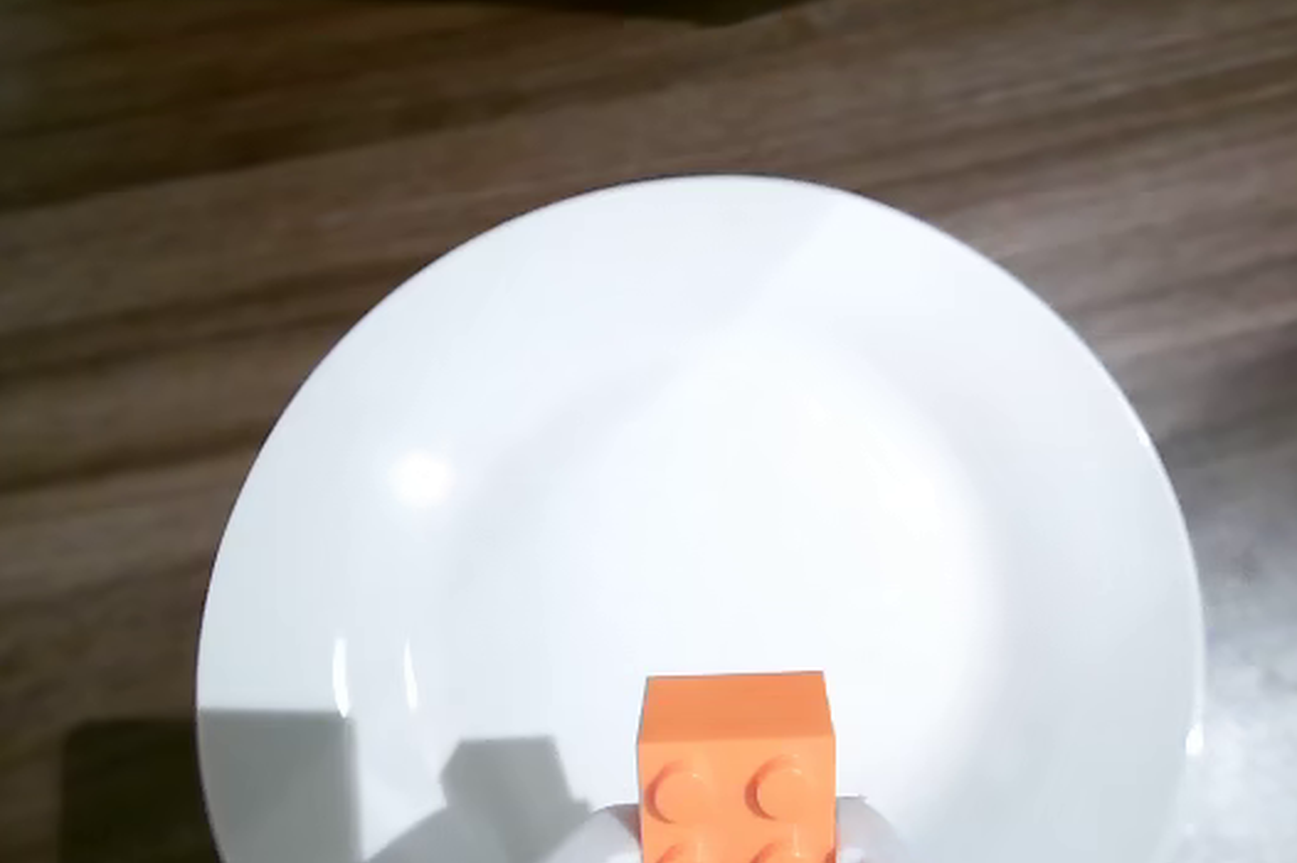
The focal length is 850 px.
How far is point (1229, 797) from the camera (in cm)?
14.6
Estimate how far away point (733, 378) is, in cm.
17.2
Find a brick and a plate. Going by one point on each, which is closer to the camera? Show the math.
Brick: pixel (733, 854), depth: about 7.8 cm
Plate: pixel (511, 494), depth: about 16.4 cm
Comparison: 7.8 < 16.4
Answer: brick
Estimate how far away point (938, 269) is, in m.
0.166
